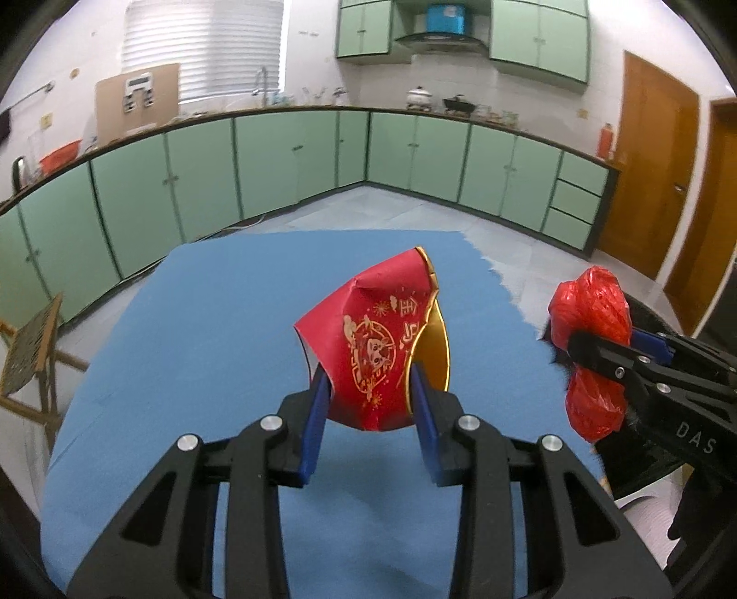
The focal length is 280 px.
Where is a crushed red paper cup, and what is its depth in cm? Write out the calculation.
Pixel: (382, 321)
Opposite edges: (356, 276), (411, 424)
Span in the image = √((411 - 356)² + (424 - 276)²) = 158 px
Physical span ≈ 7.3 cm
Distance from the camera = focal length · physical span / span in the image = 280 · 7.3 / 158 = 12.9 cm
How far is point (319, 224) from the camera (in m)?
1.77
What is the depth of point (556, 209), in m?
1.69
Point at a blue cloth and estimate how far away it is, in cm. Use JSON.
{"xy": [203, 354], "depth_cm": 25.2}
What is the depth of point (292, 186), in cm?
186.6
